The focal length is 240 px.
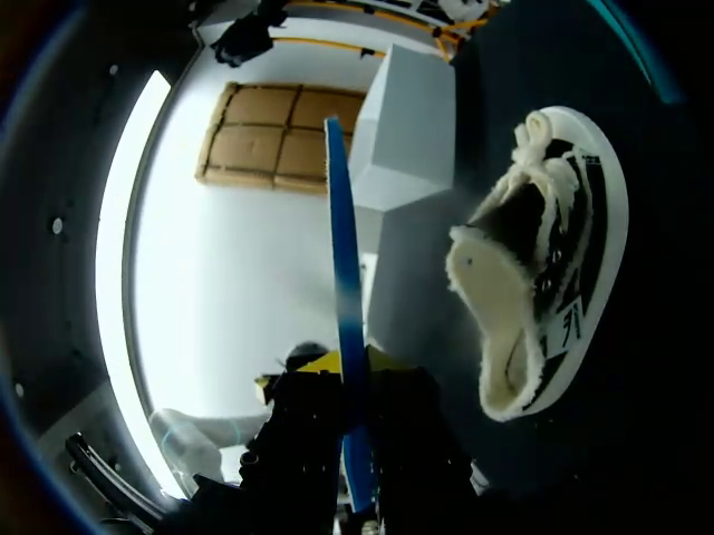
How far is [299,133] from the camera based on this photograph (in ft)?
4.368

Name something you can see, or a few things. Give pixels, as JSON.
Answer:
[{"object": "insole", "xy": [341, 269]}]

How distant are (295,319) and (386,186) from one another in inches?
50.04

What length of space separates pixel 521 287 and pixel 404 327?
0.389 m

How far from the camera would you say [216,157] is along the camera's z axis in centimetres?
124.2

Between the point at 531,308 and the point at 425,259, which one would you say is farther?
the point at 425,259

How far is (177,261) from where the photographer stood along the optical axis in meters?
1.316

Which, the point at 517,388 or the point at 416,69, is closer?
the point at 517,388

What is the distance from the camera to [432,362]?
33.5 centimetres

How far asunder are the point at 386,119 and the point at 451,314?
31.5 cm

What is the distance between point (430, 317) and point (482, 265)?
0.232 meters

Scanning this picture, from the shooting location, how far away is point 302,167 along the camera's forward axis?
135.0cm

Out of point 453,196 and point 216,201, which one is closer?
point 453,196

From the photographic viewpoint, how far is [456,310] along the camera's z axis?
0.301 m

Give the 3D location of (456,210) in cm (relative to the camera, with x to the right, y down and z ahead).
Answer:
(15.3, -8.3, 33.7)

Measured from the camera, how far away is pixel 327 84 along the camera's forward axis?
4.394 ft

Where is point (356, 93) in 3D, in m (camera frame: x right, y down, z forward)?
(-0.009, -1.224, 1.374)

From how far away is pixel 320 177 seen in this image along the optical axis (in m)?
1.369
